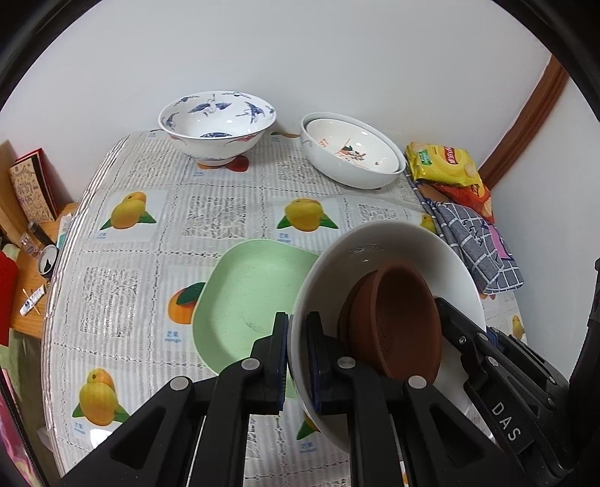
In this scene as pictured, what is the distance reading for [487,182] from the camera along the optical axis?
1.739 ft

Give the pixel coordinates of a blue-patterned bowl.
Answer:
(218, 127)

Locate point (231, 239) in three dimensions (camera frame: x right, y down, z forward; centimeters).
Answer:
(-7.7, -2.5, 26.4)

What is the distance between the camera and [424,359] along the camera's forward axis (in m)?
0.110

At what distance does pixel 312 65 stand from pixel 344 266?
0.402 meters

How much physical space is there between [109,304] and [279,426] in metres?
0.219

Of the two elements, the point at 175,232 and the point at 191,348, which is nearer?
the point at 191,348

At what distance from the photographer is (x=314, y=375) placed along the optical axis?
0.075 meters

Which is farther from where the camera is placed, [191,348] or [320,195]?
[320,195]

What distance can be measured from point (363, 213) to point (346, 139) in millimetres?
189

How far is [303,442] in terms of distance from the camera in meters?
0.173

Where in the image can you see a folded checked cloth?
(476, 244)

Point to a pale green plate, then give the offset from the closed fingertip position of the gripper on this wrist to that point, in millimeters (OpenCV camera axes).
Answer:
[255,300], offset (-41, 5, 95)

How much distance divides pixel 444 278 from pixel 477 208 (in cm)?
47.3

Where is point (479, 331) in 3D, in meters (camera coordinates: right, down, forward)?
(0.104, 0.040, 0.096)

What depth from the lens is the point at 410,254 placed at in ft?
0.432

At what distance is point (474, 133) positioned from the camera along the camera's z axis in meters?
0.422

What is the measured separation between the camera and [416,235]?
0.121 metres

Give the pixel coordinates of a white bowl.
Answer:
[375,240]

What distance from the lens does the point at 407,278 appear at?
119mm

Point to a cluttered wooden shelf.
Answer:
[34, 240]

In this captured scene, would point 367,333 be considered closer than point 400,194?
Yes
